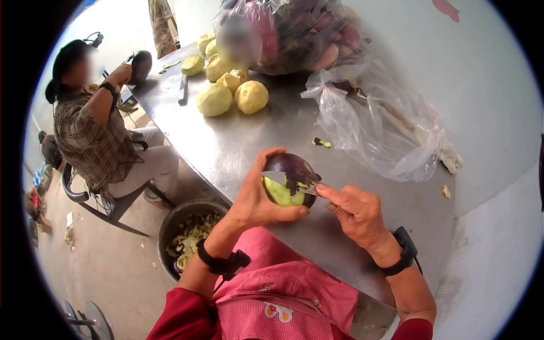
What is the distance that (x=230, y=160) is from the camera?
1.154ft

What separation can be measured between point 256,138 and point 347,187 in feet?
0.769

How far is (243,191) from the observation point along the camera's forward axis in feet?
0.829

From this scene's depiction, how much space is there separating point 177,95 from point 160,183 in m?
0.576

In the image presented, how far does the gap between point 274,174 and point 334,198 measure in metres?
0.089

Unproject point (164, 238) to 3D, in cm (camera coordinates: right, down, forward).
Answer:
(-74.9, 39.1, 80.9)

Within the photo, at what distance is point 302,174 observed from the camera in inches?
9.62

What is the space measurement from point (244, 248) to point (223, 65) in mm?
565

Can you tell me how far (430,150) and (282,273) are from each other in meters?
0.563

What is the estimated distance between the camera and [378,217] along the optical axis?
220 millimetres

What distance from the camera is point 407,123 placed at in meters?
0.488

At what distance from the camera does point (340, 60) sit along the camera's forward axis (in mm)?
434

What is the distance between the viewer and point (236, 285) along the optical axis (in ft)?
1.203

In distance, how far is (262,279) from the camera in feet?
1.275

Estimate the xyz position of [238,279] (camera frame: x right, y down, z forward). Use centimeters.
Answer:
(-13.0, 27.6, 38.0)

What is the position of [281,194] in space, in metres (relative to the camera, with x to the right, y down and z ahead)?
(-0.009, 0.029, 0.242)

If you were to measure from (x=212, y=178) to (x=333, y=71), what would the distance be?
1.354 ft

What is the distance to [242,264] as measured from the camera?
303mm
